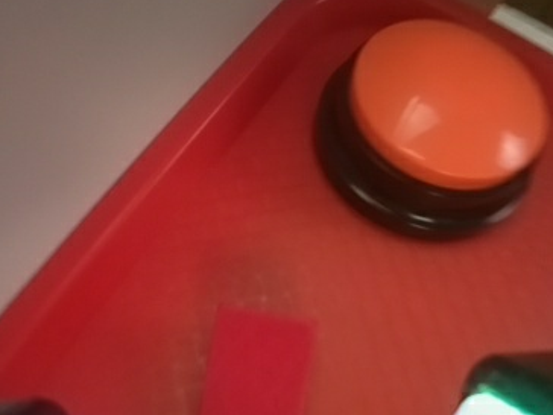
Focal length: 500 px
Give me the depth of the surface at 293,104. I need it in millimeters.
202 millimetres
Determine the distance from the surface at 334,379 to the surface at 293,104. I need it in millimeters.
106 millimetres
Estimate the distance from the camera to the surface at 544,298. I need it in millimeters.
181 millimetres
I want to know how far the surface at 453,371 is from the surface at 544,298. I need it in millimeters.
48 millimetres
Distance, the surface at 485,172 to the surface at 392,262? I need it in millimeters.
44 millimetres
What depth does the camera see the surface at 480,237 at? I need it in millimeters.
188 millimetres
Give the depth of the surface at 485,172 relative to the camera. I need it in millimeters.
163 millimetres
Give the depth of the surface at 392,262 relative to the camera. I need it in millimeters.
179 millimetres
